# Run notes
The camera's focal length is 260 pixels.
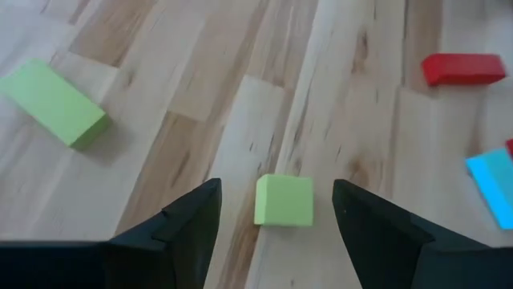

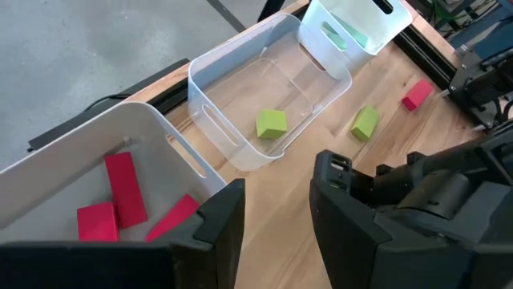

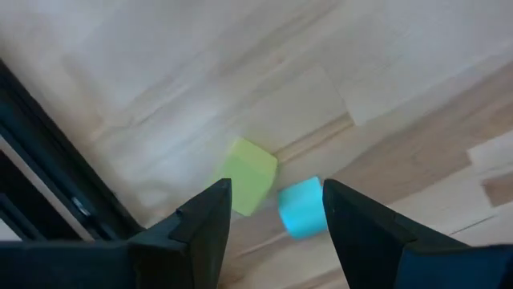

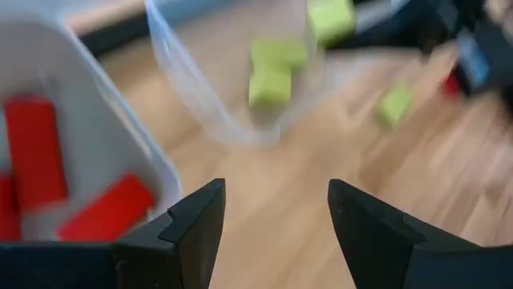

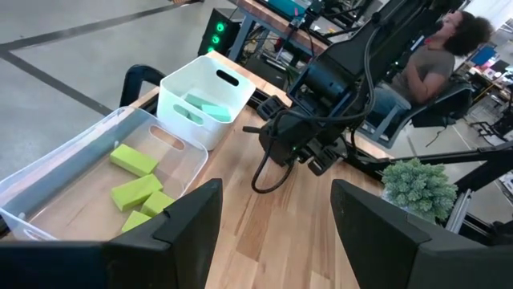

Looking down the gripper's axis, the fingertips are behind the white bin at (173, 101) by 33.0 cm.
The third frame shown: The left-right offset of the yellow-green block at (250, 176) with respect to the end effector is 1.4 cm left.
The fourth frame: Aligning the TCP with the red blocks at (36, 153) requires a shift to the left.
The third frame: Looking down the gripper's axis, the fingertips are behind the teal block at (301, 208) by 4.0 cm.
